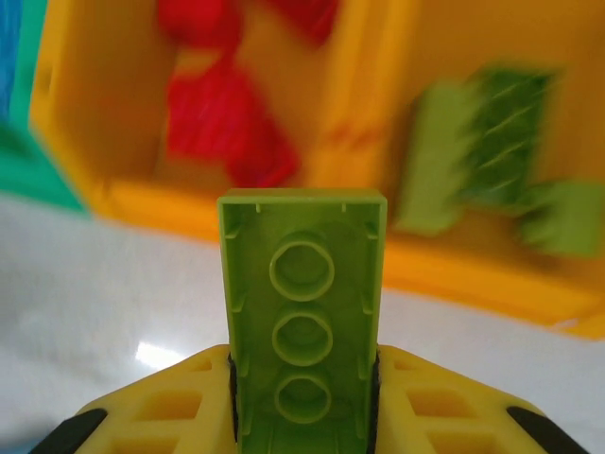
<question>What distance is there between the lime green lego seen at (302,311) and the point at (179,99)?
[a] 182 millimeters [b] 107 millimeters [c] 312 millimeters</question>
<answer>[b]</answer>
<question>Is the point at (460,217) or is the lime green lego seen at (302,311) the farther one from the camera?
[a] the lime green lego seen at (302,311) [b] the point at (460,217)</question>
<answer>[b]</answer>
<question>How far off is the point at (179,99) from whoever took this picture?
[a] 437 millimeters [b] 251 millimeters [c] 145 millimeters [d] 758 millimeters</question>
<answer>[c]</answer>
